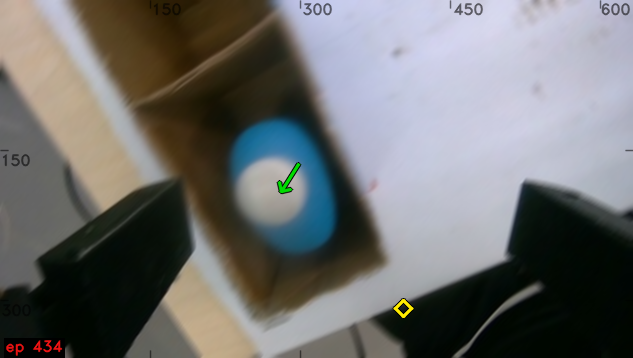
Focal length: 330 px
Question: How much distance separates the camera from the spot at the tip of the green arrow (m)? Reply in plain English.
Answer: The spot at the tip of the green arrow sits about 0.153 m away.

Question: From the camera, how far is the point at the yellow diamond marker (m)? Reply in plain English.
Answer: Looks like 0.493 m.

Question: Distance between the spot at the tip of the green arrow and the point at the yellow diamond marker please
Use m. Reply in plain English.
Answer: ~0.418 m

